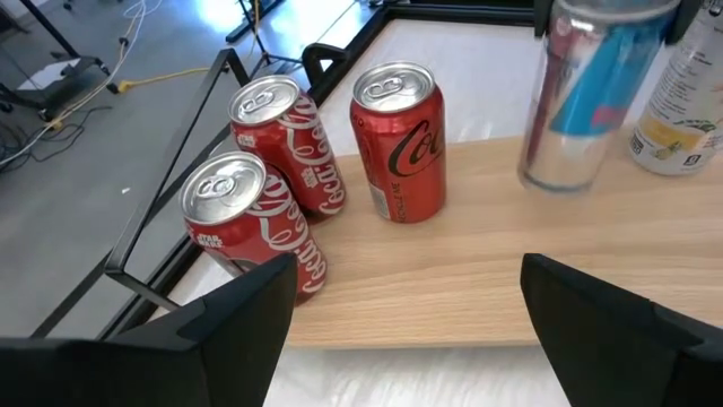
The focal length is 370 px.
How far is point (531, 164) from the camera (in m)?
0.250
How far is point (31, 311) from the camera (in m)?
1.479
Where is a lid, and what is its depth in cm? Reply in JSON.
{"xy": [395, 85], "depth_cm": 24.4}
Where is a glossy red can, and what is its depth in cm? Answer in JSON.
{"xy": [279, 133], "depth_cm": 25.3}
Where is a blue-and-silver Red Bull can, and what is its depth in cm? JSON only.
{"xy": [606, 35], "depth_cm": 16.8}
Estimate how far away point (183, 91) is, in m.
2.323
